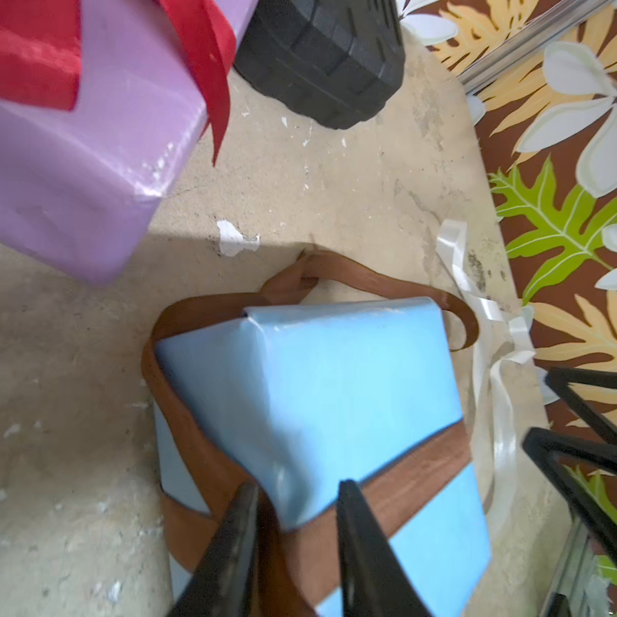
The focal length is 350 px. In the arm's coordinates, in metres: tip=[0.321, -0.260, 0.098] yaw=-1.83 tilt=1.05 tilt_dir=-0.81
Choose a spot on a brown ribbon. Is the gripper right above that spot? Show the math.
Brown ribbon: pixel (299, 562)
Going straight down, the gripper lands at: (287, 498)
Offset right in the picture ~ 0.004 m
Offset up in the picture ~ -0.015 m
Picture right, in the arm's axes = (cos(yaw), sin(yaw)) = (cos(-1.83), sin(-1.83)) = (-0.256, -0.967)
Picture up, in the arm's axes = (-sin(yaw), cos(yaw)) = (0.967, -0.256)
Move = offset right * picture right + offset up * picture up = 0.004 * (-0.256, -0.967) + (-0.015) * (0.967, -0.256) = (-0.016, 0.000) m
Goal = tip + move = (0.321, -0.260) + (-0.016, 0.000) = (0.305, -0.260) m
Distance to move = sqrt((-0.016)**2 + 0.000**2) = 0.016 m
Lined up (within 0.02 m)? 0.016 < 0.02, so yes
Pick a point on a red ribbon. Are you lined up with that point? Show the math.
Red ribbon: pixel (7, 46)
Going straight down, the gripper lands at: (287, 498)
Offset right in the picture ~ -0.082 m
Offset up in the picture ~ 0.075 m
Picture right, in the arm's axes = (cos(yaw), sin(yaw)) = (cos(-1.83), sin(-1.83)) = (-0.256, -0.967)
Picture up, in the arm's axes = (-sin(yaw), cos(yaw)) = (0.967, -0.256)
Move = offset right * picture right + offset up * picture up = -0.082 * (-0.256, -0.967) + 0.075 * (0.967, -0.256) = (0.094, 0.060) m
Goal = tip + move = (0.321, -0.260) + (0.094, 0.060) = (0.415, -0.200) m
Distance to move = sqrt(0.094**2 + 0.060**2) = 0.112 m
Lined up (within 0.02 m)? 0.112 >= 0.02, so no
